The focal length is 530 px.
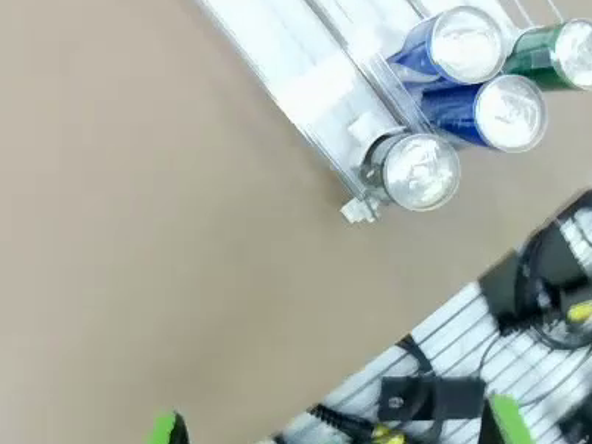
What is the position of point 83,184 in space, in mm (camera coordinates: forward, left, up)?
(450, 189, 36)

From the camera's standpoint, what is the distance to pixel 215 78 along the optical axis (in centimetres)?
44.4

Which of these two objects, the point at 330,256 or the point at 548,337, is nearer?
the point at 330,256

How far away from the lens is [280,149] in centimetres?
46.0

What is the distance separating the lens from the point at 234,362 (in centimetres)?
49.2

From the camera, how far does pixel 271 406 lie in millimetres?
504

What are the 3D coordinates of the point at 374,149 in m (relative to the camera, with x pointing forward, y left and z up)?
(0.384, -0.057, 0.054)

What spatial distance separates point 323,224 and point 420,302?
12.3 centimetres

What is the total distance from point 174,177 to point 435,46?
0.815 ft

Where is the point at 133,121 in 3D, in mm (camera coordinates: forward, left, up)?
(445, 141, 89)

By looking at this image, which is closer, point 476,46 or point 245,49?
point 476,46

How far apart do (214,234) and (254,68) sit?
0.490ft

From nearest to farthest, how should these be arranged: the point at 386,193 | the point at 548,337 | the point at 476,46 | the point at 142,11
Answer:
the point at 476,46, the point at 386,193, the point at 142,11, the point at 548,337

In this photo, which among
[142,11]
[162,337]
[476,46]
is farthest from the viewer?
[162,337]

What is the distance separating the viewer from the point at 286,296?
48.5 cm

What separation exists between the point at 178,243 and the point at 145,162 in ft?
0.26

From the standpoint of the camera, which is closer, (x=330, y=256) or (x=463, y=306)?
(x=330, y=256)

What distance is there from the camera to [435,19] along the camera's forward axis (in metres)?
0.32

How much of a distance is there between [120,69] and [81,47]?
4.2cm

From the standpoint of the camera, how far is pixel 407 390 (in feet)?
2.17

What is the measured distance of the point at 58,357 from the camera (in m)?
0.47

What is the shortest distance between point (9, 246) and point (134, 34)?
0.743 ft

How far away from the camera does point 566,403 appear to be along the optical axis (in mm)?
701
